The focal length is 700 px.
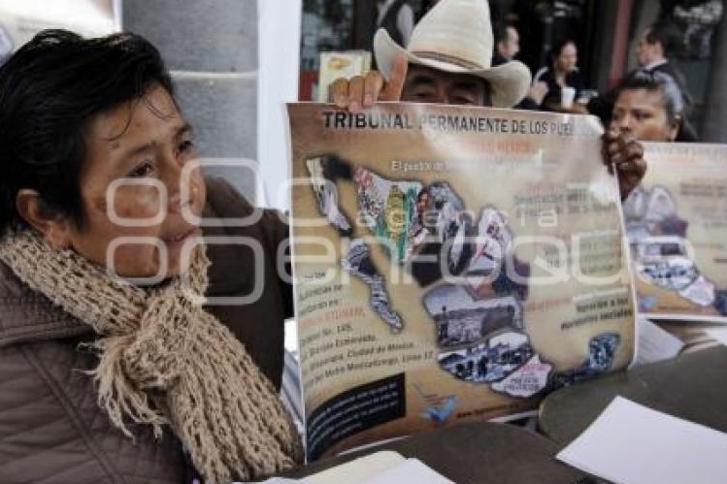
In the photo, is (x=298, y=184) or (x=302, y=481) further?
(x=298, y=184)

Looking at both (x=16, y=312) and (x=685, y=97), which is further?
(x=685, y=97)

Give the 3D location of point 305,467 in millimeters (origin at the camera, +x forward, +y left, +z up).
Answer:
(1205, 99, -382)

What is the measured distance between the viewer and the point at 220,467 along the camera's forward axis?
4.23ft

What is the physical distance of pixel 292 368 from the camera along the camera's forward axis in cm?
202

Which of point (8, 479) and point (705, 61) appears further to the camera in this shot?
point (705, 61)

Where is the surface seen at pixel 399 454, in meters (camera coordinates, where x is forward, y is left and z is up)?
(1.23, -0.06, -0.37)

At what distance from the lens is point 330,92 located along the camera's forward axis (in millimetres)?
1459

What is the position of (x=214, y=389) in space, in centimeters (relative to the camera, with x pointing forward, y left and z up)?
(134, 28, -28)

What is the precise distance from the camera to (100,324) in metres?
1.26

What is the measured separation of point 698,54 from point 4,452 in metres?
9.83

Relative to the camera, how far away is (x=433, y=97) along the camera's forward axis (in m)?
2.05

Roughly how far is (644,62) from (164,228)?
552 cm

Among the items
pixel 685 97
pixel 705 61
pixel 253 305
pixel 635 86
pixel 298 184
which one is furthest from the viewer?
pixel 705 61

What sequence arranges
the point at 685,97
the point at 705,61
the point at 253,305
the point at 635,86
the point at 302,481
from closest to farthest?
the point at 302,481 < the point at 253,305 < the point at 635,86 < the point at 685,97 < the point at 705,61

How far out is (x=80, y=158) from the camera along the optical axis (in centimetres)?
118

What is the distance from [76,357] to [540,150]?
3.35ft

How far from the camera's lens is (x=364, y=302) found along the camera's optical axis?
1.33 meters

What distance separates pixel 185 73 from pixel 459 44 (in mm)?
972

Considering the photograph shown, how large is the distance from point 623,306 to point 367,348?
0.70m

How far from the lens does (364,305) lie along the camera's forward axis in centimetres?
133

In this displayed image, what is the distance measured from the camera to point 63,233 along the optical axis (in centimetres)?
127

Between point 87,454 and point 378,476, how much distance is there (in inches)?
19.2
